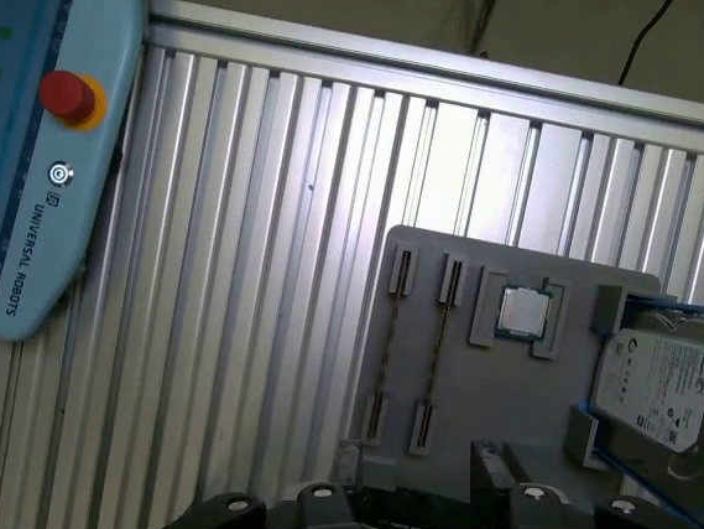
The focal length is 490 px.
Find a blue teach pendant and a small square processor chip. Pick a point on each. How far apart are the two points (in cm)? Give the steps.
Blue teach pendant: at (48, 161), depth ≈ 32.8 cm
Small square processor chip: at (523, 311), depth ≈ 34.8 cm
Difference across the image ≈ 34.2 cm
Depth difference = 34.8 - 32.8 = 2.0 cm
Straight-line distance = √(difference across the image² + depth difference²) = √(34.2² + 2.0²) = 34.3 cm
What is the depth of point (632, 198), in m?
0.361
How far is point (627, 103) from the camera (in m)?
0.356
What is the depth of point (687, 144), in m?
0.358
